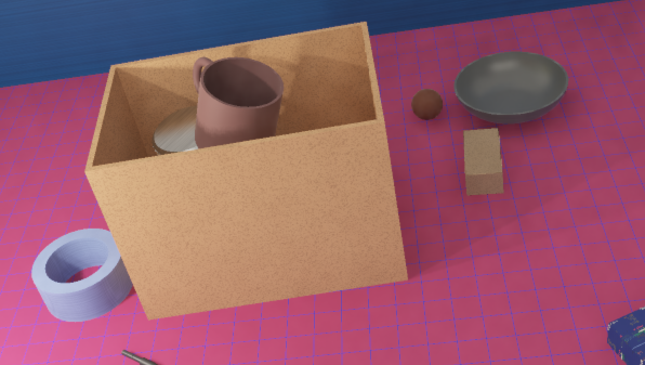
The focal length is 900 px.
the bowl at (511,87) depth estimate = 1.256 m
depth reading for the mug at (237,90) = 1.004 m
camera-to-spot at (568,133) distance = 1.163 m
